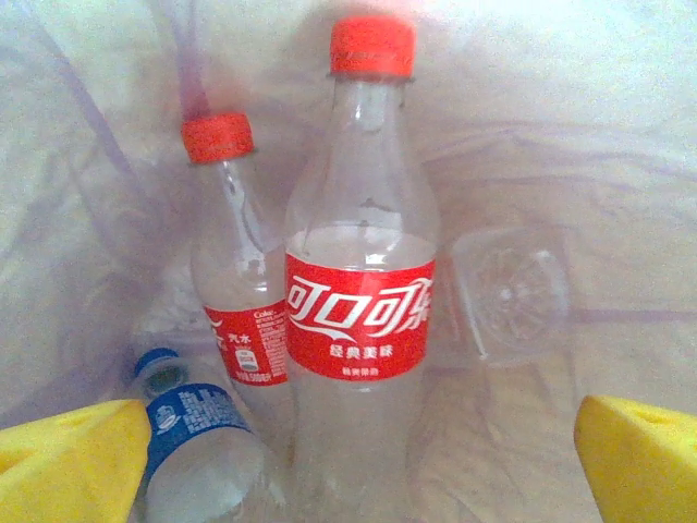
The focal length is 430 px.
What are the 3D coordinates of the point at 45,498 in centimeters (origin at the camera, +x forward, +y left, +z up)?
(6.5, 4.7, -3.6)

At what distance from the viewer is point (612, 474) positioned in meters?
0.080

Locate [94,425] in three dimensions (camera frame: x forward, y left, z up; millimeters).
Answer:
(77, 47, -30)

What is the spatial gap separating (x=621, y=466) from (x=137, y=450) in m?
0.097

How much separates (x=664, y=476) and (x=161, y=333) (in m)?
0.307

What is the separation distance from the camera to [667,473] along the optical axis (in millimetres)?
67

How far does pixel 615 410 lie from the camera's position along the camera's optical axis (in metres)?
0.080

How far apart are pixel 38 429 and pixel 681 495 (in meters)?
0.107

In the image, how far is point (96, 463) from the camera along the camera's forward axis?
0.251 ft

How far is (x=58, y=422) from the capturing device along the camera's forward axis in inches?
3.08

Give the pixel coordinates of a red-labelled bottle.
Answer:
(362, 316)

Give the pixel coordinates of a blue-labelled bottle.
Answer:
(194,430)

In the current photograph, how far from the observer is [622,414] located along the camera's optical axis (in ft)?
0.255

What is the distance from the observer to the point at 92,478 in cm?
7.5

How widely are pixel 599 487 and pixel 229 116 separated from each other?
6.96 inches

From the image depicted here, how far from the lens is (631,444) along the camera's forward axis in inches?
2.96
